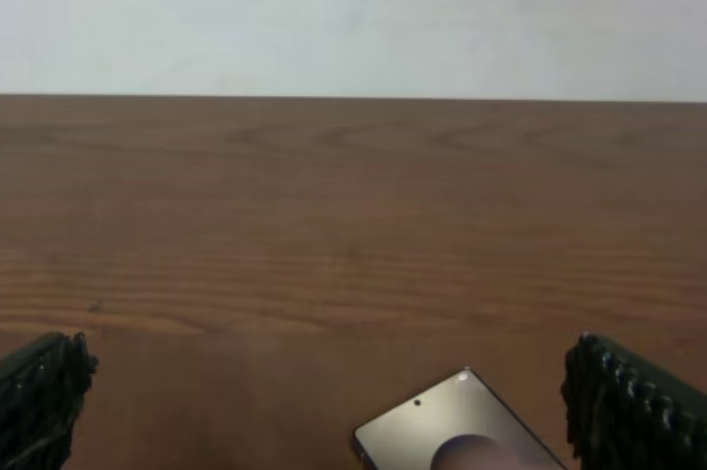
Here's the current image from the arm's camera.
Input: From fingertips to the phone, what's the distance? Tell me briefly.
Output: The phone sits 193 millimetres from the gripper's fingertips.
